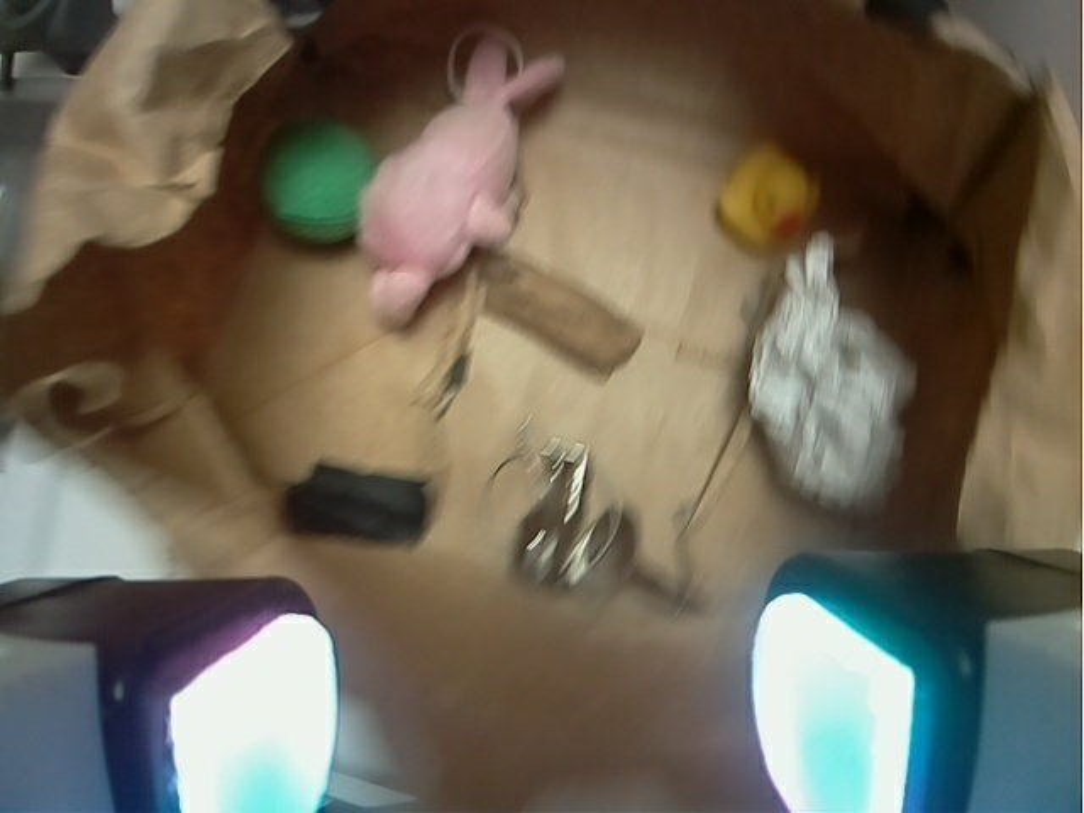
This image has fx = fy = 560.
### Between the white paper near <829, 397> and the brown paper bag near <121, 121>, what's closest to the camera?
The brown paper bag.

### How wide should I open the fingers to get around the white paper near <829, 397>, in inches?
1.9 in.

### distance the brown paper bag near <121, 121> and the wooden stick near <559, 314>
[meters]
0.136 m.

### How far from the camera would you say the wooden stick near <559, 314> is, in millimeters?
199 mm.

